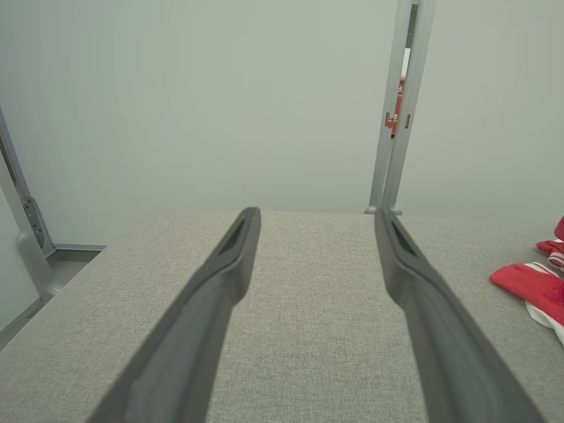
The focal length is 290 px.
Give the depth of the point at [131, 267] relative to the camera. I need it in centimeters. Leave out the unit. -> 38.6
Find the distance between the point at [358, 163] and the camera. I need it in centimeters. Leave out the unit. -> 75.4
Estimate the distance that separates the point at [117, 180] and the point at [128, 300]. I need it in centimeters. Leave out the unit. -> 61.0
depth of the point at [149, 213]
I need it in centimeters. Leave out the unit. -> 87.4
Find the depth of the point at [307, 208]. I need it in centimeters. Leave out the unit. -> 82.7
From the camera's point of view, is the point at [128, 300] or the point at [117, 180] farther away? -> point at [117, 180]
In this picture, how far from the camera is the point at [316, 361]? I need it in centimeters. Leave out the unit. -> 25.0
